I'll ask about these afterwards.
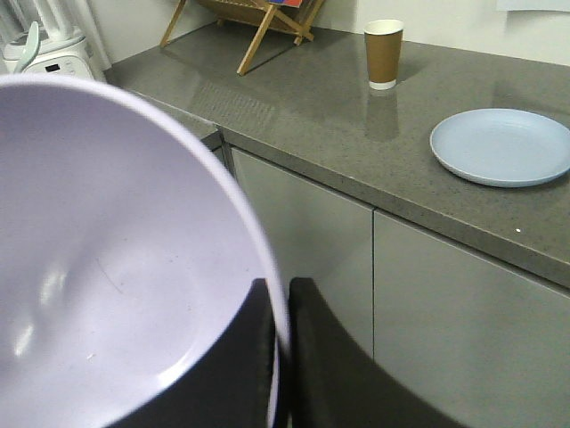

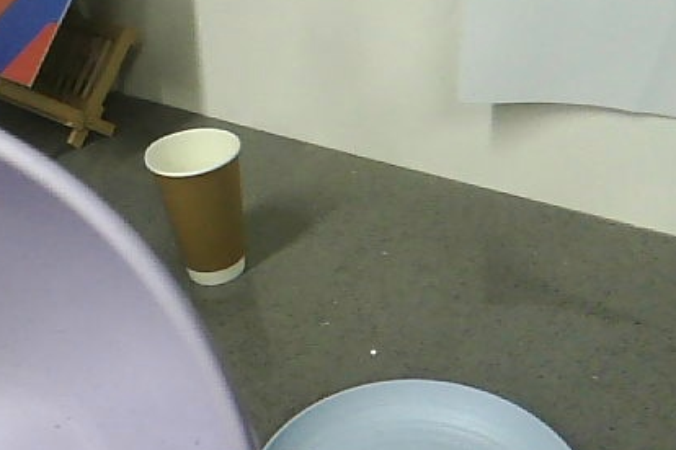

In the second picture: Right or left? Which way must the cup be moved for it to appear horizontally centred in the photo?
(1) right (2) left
(1) right
